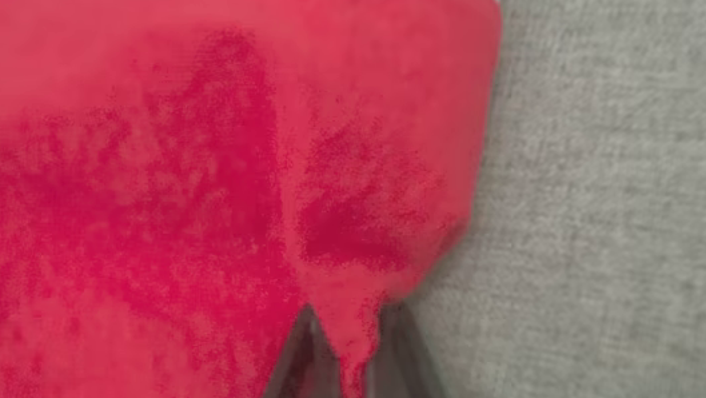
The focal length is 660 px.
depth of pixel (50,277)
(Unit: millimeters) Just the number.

96

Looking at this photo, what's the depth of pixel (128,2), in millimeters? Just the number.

96

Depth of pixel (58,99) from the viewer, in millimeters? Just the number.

92

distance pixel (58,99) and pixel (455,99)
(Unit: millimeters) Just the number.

55

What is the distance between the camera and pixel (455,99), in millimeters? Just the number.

94

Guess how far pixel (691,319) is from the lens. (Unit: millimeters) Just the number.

86

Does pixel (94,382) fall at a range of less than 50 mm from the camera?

no

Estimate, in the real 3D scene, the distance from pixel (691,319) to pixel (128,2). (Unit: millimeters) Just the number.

88

